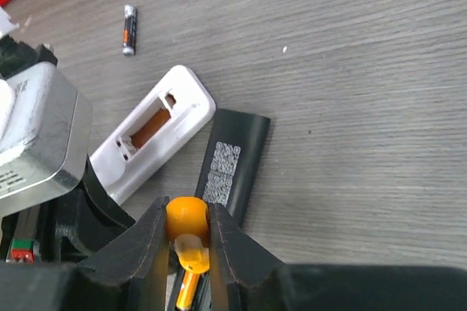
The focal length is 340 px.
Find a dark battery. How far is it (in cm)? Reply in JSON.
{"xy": [130, 13], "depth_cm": 28.7}
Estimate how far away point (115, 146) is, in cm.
26.4
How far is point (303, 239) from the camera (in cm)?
20.6
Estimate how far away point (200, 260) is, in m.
0.131
